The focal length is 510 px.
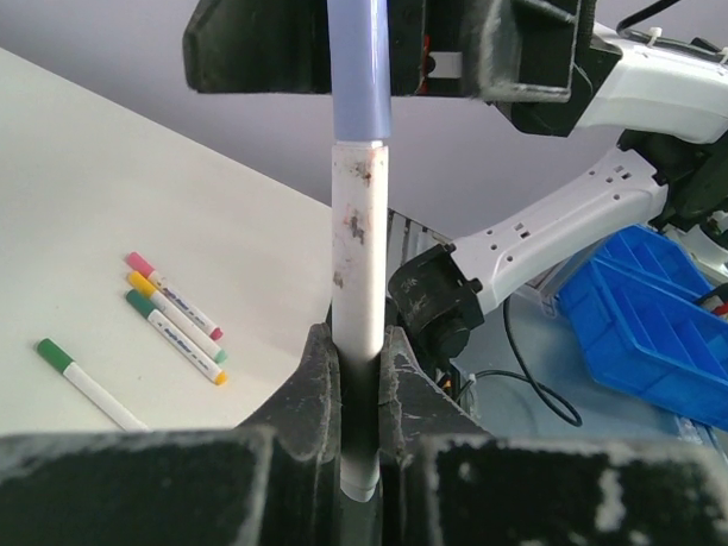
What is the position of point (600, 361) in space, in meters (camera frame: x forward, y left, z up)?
(0.712, -0.333, -0.124)

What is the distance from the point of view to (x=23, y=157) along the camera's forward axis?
54.0cm

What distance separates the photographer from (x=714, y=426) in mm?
780

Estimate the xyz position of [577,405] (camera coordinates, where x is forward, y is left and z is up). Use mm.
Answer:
(672, -284, -176)

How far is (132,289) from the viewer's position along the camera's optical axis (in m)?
0.484

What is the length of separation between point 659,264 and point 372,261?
3.604 feet

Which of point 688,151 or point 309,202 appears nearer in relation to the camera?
point 688,151

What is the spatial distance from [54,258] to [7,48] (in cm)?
39.2

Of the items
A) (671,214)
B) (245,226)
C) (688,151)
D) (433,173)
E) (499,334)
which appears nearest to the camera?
(688,151)

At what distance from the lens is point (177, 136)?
69.4cm

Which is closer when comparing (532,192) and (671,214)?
(671,214)

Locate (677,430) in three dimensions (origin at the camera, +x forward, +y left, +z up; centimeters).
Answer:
(73.8, -46.2, -23.1)

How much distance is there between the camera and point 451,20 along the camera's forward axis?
19.1cm

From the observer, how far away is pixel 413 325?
462 mm

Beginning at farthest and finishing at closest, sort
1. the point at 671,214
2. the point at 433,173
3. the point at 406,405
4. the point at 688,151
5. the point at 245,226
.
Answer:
1. the point at 433,173
2. the point at 245,226
3. the point at 671,214
4. the point at 688,151
5. the point at 406,405

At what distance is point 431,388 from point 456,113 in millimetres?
663

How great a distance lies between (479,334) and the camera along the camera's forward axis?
2.247 feet

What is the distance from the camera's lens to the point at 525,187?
765 mm

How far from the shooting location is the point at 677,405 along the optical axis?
743 millimetres

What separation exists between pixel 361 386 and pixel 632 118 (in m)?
0.347

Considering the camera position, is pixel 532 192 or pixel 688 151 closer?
pixel 688 151

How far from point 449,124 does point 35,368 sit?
22.21 inches

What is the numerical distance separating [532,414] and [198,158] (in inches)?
21.20
